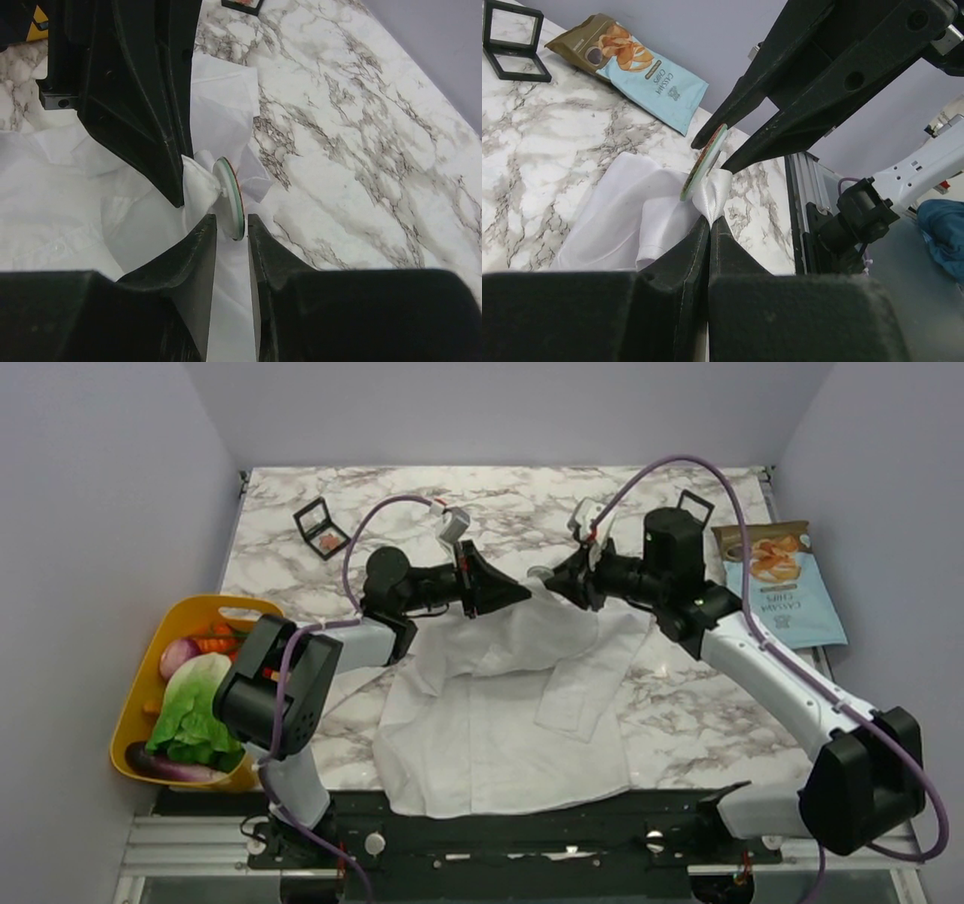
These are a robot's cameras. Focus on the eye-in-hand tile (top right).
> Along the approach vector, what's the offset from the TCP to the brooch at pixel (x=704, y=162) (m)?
0.021 m
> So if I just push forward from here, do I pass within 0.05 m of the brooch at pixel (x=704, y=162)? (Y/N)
Y
